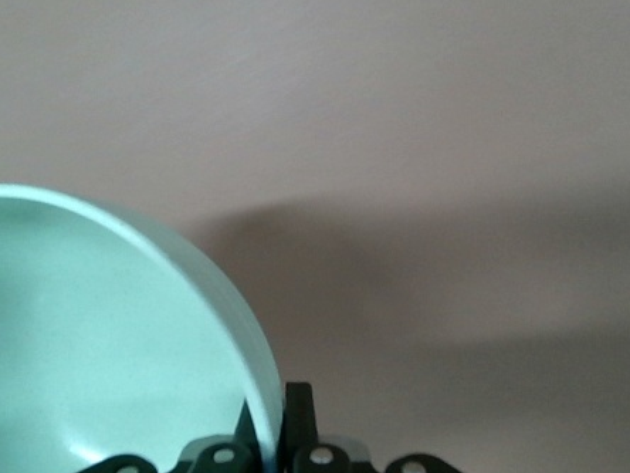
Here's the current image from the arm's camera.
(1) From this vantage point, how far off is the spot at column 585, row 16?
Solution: 207 mm.
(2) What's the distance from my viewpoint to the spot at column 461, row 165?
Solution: 226 mm.
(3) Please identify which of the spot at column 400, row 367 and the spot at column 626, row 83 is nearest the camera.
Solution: The spot at column 626, row 83.
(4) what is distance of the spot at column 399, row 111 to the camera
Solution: 226 mm.
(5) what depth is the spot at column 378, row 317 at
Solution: 244 mm.
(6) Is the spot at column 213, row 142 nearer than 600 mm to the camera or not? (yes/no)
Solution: Yes.
